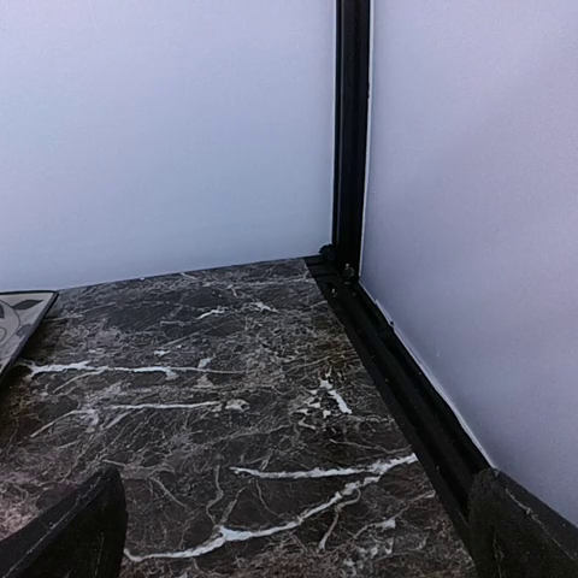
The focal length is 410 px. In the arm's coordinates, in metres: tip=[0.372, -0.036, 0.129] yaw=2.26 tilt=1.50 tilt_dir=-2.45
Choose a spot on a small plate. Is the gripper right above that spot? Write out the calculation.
Small plate: pixel (13, 318)
Going straight down, the gripper lands: below the image
Offset right in the image ≈ -0.294 m
Offset up in the image ≈ 0.236 m
Image right, in the arm's axes = (cos(yaw), sin(yaw)) = (cos(2.26), sin(2.26)) = (-0.636, 0.772)
Image up, in the arm's axes = (-sin(yaw), cos(yaw)) = (-0.772, -0.636)
Move = offset right × image right + offset up × image up = -0.294 × (-0.636, 0.772) + 0.236 × (-0.772, -0.636) = (0.005, -0.377) m
Goal = tip + move = (0.372, -0.036) + (0.005, -0.377) = (0.377, -0.413) m
Length of the move = √(0.005² + (-0.377)²) = 0.377 m
Lined up (within 0.02 m)? 0.377 ≥ 0.02, so no
